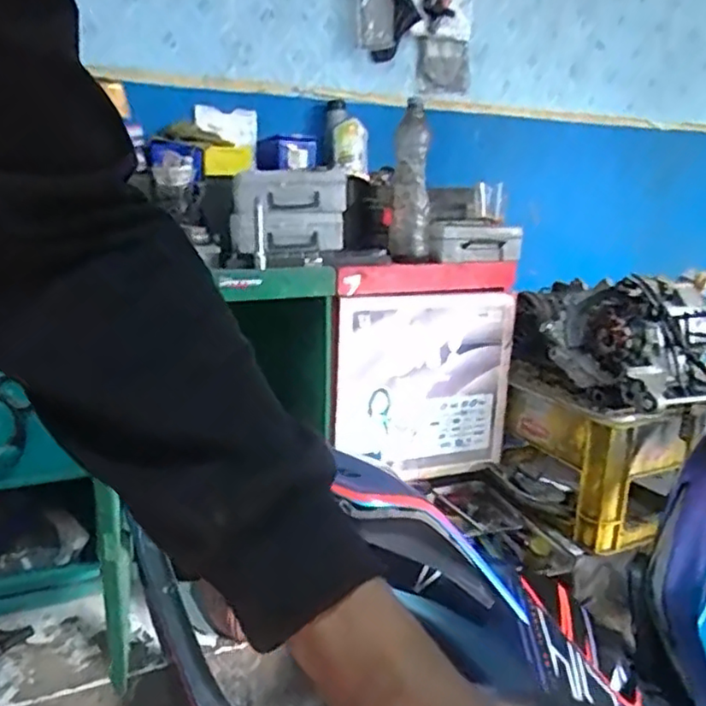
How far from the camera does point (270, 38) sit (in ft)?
4.18

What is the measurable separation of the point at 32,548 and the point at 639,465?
42.36 inches

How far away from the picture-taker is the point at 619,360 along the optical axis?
1.14m

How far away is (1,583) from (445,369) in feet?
2.75

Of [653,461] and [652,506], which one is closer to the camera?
[653,461]

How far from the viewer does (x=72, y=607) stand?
1019 mm

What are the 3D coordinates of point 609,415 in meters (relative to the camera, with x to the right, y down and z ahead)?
(0.466, 0.114, 1.151)

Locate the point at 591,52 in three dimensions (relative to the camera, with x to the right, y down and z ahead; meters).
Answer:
(0.563, -0.708, 1.496)

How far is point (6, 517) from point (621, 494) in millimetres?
1074

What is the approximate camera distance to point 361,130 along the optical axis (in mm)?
1363

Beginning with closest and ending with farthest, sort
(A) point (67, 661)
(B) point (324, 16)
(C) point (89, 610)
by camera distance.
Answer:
(A) point (67, 661) → (C) point (89, 610) → (B) point (324, 16)

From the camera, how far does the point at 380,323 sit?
1.17 meters

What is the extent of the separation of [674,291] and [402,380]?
0.54m

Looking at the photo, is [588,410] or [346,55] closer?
[588,410]

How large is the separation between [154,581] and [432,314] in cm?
65.9

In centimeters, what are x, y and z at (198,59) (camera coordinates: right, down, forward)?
(-30.8, -58.6, 126.8)

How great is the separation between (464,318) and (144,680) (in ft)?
2.62

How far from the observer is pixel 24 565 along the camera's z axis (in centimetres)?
103.3

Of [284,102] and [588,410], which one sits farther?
[284,102]

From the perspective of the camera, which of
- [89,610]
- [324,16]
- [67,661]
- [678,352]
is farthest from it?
[324,16]

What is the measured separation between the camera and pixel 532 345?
1470 mm

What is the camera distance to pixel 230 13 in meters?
1.25

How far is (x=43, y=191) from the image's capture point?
270 millimetres
